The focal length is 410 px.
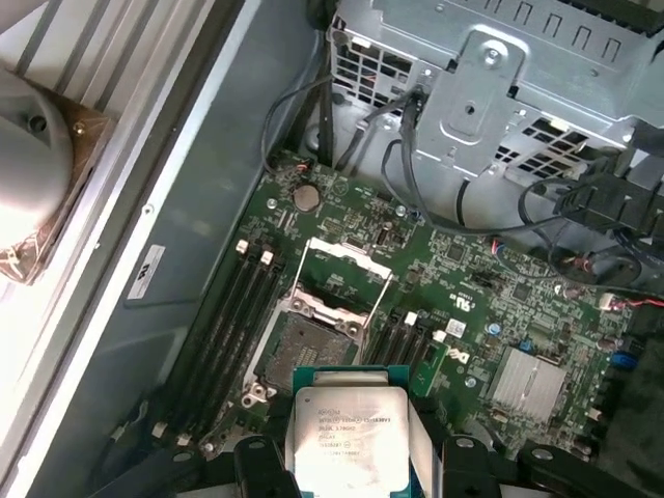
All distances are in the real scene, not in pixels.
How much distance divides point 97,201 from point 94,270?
0.212 meters

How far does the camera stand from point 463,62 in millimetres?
245

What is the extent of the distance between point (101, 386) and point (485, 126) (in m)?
0.263

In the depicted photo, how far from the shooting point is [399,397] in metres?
0.156

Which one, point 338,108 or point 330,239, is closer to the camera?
point 330,239

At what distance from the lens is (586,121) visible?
0.243 meters

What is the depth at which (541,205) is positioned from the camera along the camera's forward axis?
334 millimetres

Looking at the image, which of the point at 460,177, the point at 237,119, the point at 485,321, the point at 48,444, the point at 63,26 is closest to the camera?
the point at 48,444

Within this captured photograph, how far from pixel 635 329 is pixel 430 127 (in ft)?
0.736

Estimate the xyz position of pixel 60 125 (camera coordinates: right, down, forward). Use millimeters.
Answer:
(-220, -105, 333)

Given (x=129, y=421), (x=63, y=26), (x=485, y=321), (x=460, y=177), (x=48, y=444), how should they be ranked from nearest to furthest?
(x=48, y=444) < (x=129, y=421) < (x=485, y=321) < (x=460, y=177) < (x=63, y=26)

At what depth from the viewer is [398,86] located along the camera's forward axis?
28.8cm

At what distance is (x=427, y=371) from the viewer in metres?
0.288

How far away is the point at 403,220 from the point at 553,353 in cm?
15.2

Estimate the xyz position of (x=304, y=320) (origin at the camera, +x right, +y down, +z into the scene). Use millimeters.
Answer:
(-19, 50, 312)

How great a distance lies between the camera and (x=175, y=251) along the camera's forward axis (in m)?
0.235

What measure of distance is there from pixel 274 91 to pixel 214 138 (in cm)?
8.0

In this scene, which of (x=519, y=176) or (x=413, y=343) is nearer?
(x=413, y=343)

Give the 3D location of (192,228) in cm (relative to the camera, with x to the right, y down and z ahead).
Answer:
(-8.1, -1.5, 24.5)

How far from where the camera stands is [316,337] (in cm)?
31.1

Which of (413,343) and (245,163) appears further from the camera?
(413,343)

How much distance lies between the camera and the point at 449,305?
31.5 centimetres

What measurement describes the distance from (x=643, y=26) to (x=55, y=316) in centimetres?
47.0
